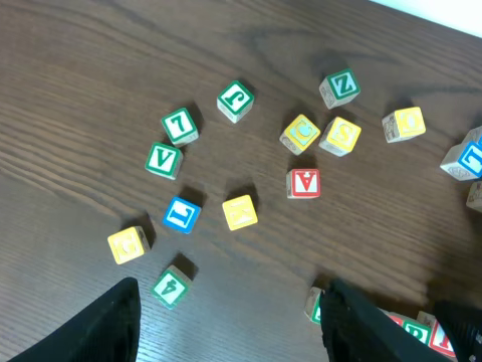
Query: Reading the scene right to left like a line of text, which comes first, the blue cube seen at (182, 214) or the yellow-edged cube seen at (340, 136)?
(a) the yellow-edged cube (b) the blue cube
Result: (a)
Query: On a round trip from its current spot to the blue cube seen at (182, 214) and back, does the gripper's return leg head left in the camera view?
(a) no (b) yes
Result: (a)
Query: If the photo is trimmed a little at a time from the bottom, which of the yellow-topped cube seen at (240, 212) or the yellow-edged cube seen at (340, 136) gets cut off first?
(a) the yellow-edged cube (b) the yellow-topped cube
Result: (b)
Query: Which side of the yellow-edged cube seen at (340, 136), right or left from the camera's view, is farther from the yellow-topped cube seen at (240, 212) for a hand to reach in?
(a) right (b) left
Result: (a)
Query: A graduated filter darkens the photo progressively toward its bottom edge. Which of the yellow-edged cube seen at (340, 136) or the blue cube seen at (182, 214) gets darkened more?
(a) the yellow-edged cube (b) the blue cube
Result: (b)
